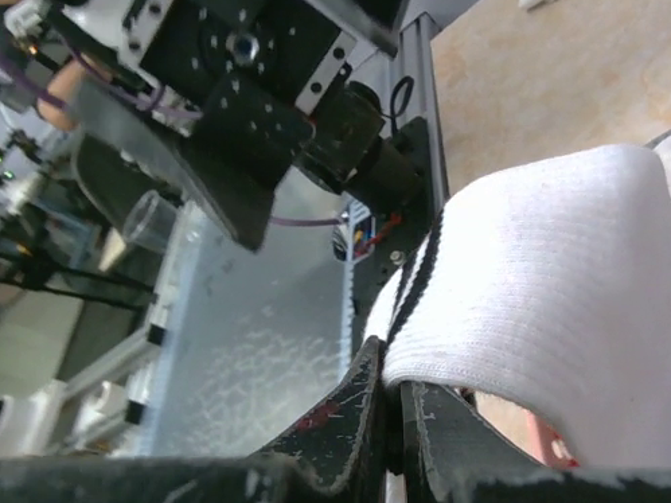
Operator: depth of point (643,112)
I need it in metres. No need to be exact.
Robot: 0.41 m.
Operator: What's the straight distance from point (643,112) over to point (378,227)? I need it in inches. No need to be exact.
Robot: 11 in.
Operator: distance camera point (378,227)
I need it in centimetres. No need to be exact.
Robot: 59 cm.
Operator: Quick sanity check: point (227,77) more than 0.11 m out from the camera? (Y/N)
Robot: Y.
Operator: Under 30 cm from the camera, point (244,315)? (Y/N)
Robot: N.
